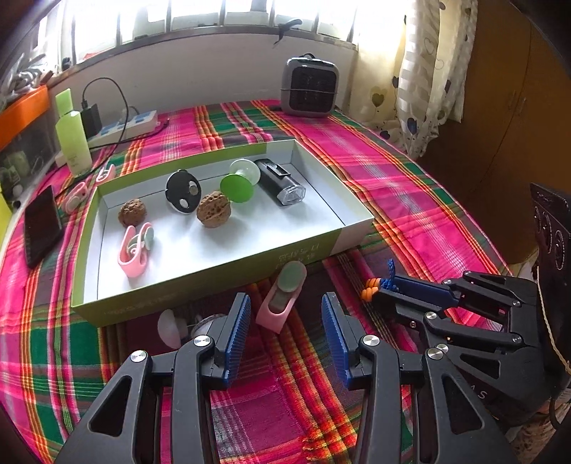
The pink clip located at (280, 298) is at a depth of 136 millimeters.
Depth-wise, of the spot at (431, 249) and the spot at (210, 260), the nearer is the spot at (210, 260).
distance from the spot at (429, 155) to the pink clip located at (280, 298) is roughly 1060 millimeters
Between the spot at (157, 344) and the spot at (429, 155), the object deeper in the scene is the spot at (429, 155).
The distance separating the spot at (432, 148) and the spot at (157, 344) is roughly 1138 millimeters.
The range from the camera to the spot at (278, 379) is 119 millimeters.
